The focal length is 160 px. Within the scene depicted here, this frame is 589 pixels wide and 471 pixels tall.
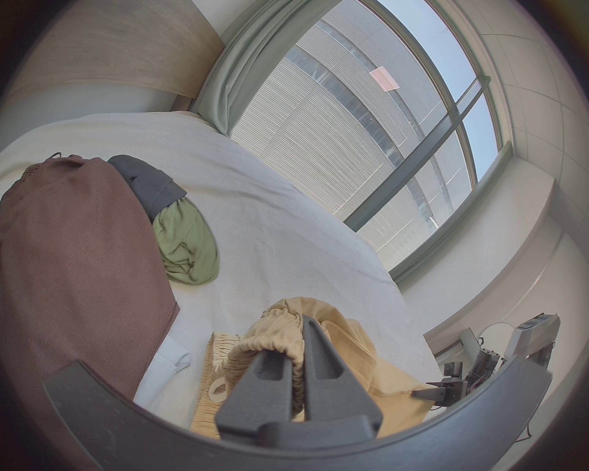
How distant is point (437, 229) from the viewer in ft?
4.850

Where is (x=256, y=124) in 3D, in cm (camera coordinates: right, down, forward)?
(-25.6, -75.8, 93.8)

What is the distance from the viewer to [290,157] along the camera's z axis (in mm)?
1115

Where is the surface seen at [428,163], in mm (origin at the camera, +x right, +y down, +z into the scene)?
(1258, -678, 1136)

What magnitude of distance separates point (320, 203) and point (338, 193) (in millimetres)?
186

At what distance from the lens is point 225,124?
807mm

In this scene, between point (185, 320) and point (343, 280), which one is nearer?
point (185, 320)

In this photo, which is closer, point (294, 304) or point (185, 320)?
point (294, 304)

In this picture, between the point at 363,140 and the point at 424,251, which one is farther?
the point at 424,251

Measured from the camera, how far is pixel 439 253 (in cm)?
151.6

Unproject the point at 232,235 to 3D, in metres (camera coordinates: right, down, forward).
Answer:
(-0.127, 0.000, 0.315)

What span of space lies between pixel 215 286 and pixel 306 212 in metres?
0.628

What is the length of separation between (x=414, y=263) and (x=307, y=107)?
1.998 meters

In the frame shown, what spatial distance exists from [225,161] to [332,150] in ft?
2.909

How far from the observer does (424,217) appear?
4.895ft

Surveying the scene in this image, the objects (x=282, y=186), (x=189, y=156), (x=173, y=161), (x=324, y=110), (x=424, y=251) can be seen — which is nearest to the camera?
(x=173, y=161)

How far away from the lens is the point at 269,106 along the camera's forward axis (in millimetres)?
876

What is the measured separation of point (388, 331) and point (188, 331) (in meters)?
0.606

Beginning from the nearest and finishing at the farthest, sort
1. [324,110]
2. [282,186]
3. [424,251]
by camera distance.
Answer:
[282,186], [324,110], [424,251]

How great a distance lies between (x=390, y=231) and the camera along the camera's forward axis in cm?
154.8

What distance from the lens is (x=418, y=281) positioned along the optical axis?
63.12 inches

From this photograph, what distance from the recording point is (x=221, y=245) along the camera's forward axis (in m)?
0.277

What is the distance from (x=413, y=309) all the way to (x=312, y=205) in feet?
5.783
